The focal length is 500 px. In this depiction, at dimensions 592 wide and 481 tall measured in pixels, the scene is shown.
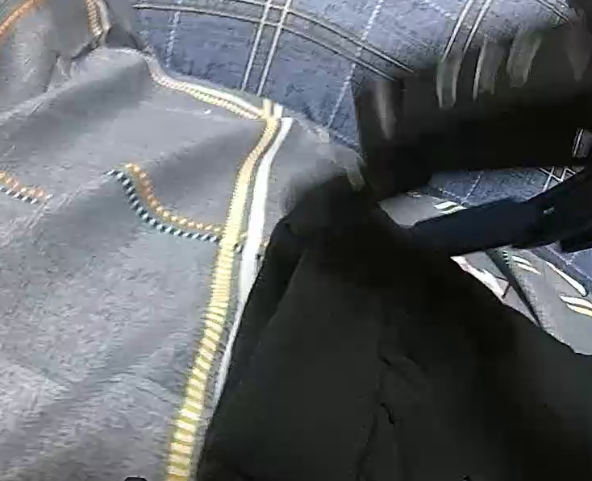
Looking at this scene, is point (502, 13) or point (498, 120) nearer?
point (498, 120)

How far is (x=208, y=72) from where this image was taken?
41.7 centimetres

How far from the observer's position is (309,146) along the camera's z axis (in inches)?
13.64

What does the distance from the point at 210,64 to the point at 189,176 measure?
212 mm

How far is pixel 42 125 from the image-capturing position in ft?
0.70

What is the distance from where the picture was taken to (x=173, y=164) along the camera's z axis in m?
0.24

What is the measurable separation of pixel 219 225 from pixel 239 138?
3.53 inches

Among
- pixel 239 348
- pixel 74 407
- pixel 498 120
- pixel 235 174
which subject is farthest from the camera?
pixel 235 174

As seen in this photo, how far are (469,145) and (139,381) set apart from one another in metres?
0.11

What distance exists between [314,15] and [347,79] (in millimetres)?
64

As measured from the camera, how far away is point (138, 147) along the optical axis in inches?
9.42

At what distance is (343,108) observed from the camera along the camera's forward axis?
1.416 ft

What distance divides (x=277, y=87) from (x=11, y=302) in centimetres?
33.3

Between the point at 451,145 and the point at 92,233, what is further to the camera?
the point at 92,233

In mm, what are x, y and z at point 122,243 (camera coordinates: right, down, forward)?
(-65, -1, 180)

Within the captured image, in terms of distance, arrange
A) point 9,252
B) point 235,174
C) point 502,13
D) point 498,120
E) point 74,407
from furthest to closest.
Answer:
1. point 502,13
2. point 235,174
3. point 9,252
4. point 74,407
5. point 498,120

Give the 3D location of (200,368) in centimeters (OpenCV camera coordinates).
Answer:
(-3.2, 4.1, 15.7)

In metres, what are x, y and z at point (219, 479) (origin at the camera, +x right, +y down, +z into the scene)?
(-0.022, 0.067, 0.129)

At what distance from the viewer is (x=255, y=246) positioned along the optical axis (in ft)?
0.75

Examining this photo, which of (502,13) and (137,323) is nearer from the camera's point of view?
(137,323)

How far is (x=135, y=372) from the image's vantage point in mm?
143

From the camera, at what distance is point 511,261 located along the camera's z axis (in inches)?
16.20
